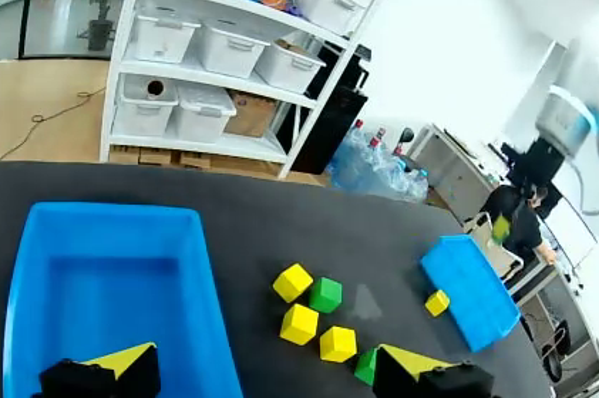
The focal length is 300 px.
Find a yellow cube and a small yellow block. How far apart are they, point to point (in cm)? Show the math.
Yellow cube: at (300, 321), depth ≈ 30.7 cm
Small yellow block: at (290, 283), depth ≈ 34.2 cm
Gap across the image ≈ 3.7 cm
Depth gap = 34.2 - 30.7 = 3.5 cm
Total distance = sqrt(gap across the image^2 + depth gap^2) = sqrt(3.7^2 + 3.5^2) = 5.1 cm
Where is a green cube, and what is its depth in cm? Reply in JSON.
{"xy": [326, 296], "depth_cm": 34.6}
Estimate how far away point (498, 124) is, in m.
2.546
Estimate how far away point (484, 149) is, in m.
2.532
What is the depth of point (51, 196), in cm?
30.6
